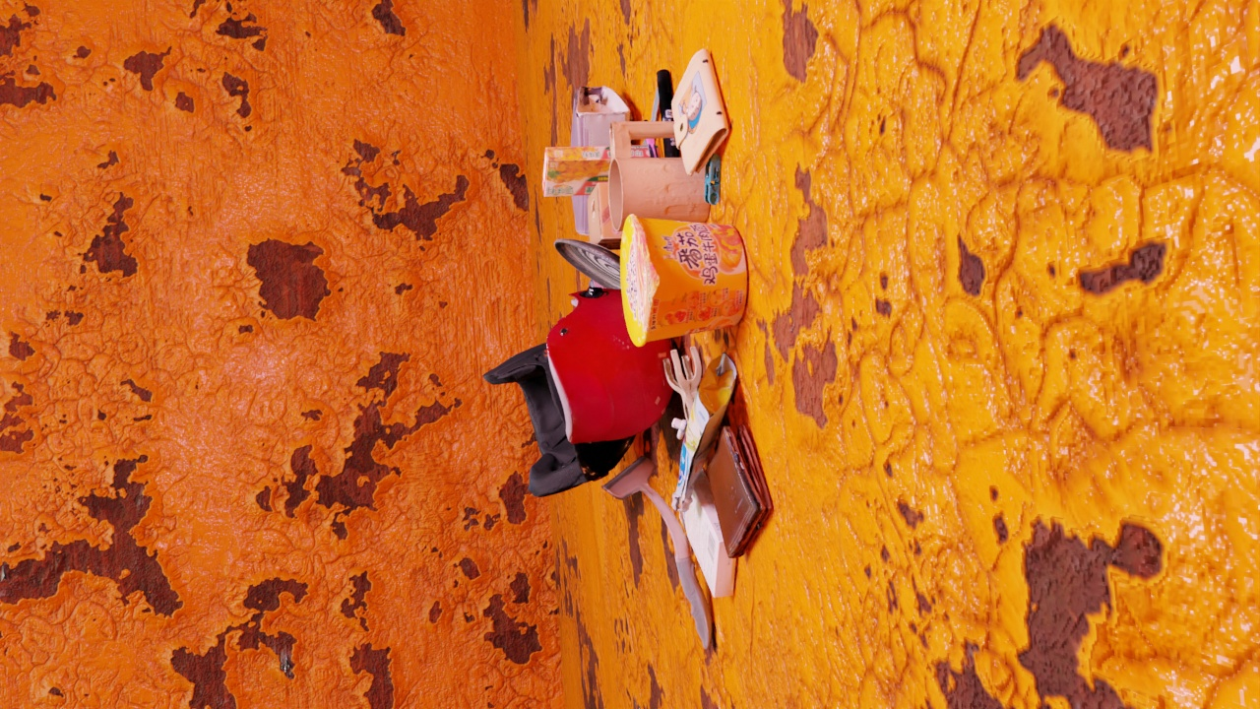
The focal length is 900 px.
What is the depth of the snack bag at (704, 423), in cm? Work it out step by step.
Endpoints: (734, 364), (672, 505)
Real span ≈ 17.4 cm
Span in pixels = √((734 − 672)² + (505 − 364)²) = 154 px
Distance = focal length × real span / span in pixels = 900 × 17.4 / 154 = 101.7 cm
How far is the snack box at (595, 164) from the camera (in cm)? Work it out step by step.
Endpoints: (543, 160), (657, 156)
Real span ≈ 15.7 cm
Span in pixels = √((657 − 543)² + (160 − 156)²) = 114 px
Distance = focal length × real span / span in pixels = 900 × 15.7 / 114 = 123.9 cm
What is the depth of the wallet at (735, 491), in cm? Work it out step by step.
Endpoints: (721, 429), (751, 542)
Real span ≈ 12.4 cm
Span in pixels = √((751 − 721)² + (542 − 429)²) = 117 px
Distance = focal length × real span / span in pixels = 900 × 12.4 / 117 = 95.4 cm
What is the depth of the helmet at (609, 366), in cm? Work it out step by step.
Endpoints: (609, 289), (609, 440)
Real span ≈ 20.4 cm
Span in pixels = 440 − 289 = 151 px
Distance = focal length × real span / span in pixels = 900 × 20.4 / 151 = 121.6 cm
